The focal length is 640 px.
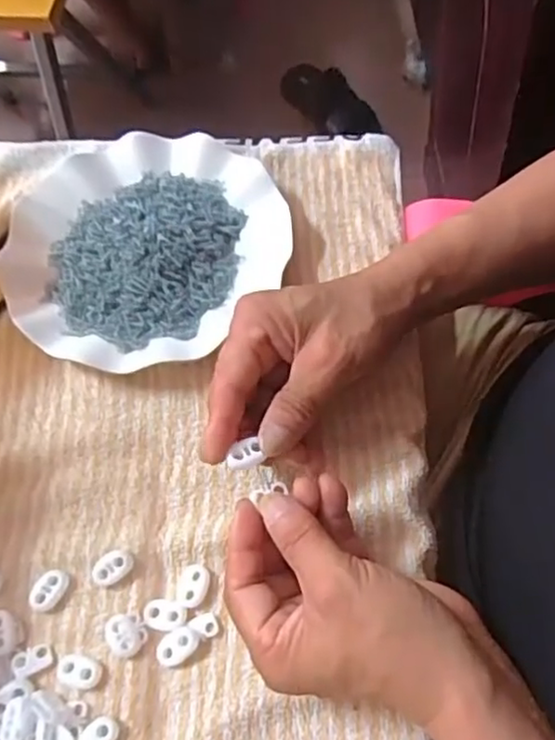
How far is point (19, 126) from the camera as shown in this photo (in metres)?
1.372

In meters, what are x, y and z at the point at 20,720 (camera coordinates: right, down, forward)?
(-0.120, 0.173, 0.333)

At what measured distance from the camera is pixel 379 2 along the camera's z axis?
50.26 inches

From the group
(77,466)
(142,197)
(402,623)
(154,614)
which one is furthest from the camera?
(142,197)

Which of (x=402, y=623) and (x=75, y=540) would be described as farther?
(x=75, y=540)

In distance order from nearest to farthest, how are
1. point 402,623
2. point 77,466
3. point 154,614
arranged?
1. point 402,623
2. point 154,614
3. point 77,466

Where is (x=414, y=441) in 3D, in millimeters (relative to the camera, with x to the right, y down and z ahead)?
(85, 44, 373)

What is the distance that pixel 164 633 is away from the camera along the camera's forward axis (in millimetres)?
345

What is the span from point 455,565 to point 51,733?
22.3cm

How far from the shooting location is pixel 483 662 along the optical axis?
261 mm

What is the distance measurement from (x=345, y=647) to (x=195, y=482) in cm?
15.0

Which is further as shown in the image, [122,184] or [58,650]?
[122,184]

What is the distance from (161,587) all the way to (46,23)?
52.3cm

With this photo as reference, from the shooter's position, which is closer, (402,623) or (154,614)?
(402,623)

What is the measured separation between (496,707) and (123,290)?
1.043 feet

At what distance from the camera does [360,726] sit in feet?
1.019

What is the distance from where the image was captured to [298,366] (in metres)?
0.336

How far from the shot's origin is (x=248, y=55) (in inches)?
54.16

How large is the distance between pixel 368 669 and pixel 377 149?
0.366 m

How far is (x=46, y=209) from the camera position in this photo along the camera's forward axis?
18.60 inches

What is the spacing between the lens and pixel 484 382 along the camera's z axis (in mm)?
433

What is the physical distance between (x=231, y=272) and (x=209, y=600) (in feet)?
0.684

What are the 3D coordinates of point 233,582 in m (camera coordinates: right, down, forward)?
(-0.017, 0.102, 0.308)
